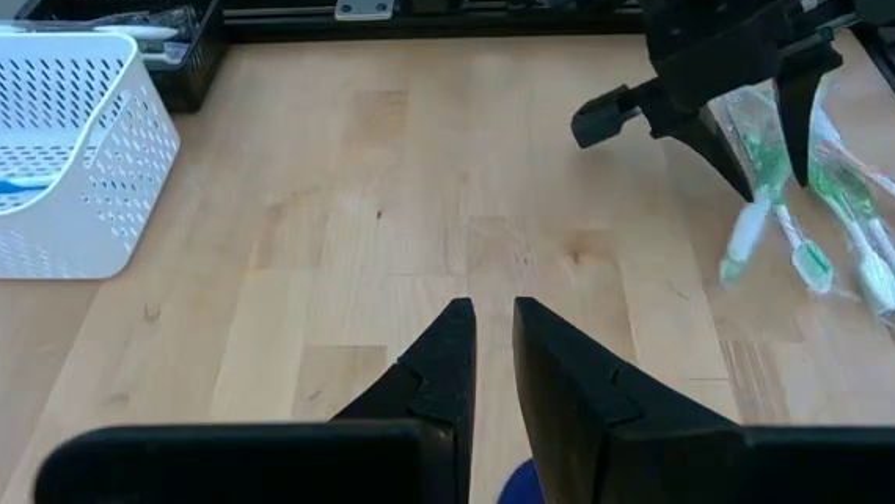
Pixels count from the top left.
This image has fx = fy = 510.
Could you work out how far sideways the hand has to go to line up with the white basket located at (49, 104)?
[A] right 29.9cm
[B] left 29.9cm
B

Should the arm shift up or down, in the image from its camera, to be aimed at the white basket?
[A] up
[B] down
A

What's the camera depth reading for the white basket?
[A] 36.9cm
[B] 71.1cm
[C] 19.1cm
A

